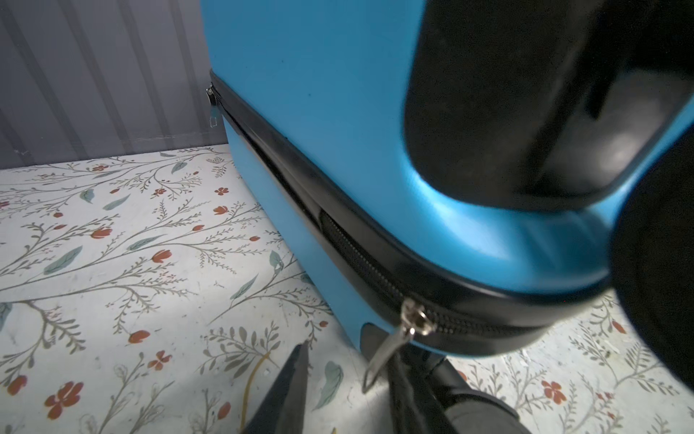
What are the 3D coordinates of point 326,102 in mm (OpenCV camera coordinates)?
(-8, -42, 95)

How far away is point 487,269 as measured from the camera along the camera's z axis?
0.067 meters

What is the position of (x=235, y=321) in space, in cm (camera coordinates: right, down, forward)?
(-8.4, 7.3, 18.2)

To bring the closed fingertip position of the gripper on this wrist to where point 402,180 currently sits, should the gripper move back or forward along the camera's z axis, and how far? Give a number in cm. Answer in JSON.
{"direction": "back", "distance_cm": 2.1}

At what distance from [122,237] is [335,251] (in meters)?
0.246

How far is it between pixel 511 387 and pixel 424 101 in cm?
19.0

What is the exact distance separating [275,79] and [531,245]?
0.132 meters

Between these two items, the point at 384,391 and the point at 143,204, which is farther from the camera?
the point at 143,204

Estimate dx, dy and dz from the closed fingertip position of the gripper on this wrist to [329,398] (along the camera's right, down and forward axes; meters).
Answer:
(-0.010, 0.053, 0.055)

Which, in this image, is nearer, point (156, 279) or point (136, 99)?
point (156, 279)

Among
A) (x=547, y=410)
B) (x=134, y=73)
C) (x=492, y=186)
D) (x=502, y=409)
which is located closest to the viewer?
(x=492, y=186)

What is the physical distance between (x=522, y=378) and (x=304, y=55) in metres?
0.226

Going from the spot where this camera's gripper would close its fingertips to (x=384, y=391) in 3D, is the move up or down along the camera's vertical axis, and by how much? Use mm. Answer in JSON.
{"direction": "down", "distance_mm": 53}

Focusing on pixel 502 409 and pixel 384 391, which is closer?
pixel 502 409

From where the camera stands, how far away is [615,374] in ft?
0.572

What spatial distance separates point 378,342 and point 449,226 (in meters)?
0.080

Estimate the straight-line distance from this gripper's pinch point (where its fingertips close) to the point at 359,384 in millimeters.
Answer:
80

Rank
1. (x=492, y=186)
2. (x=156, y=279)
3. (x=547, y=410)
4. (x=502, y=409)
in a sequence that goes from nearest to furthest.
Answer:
(x=492, y=186)
(x=502, y=409)
(x=547, y=410)
(x=156, y=279)

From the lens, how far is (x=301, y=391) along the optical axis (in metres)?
0.083

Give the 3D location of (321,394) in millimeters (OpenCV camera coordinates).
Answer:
(-16, 103, 151)

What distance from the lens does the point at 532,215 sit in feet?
0.228

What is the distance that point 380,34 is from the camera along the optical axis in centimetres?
6.5

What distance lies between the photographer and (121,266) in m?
0.210

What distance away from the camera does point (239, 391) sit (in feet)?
0.487

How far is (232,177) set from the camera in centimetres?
33.7

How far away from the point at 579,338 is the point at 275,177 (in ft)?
0.859

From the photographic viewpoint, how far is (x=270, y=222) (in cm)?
27.1
